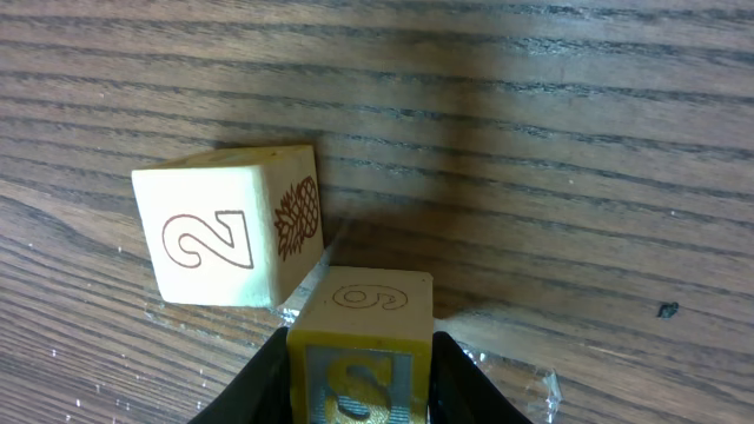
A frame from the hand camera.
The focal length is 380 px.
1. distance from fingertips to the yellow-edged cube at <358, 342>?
The Euclidean distance from the gripper fingertips to the yellow-edged cube at <358, 342> is 2.2 centimetres.
